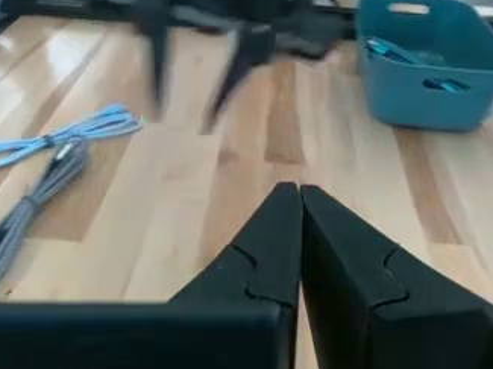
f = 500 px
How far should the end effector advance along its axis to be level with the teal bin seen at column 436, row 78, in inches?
14.3 inches
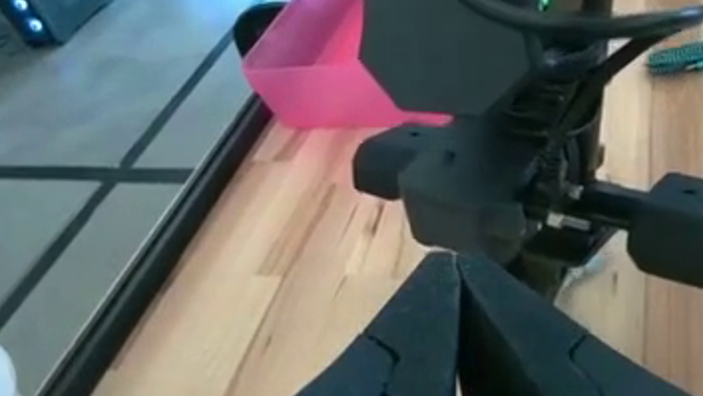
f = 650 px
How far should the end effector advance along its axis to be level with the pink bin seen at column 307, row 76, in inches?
16.3 inches
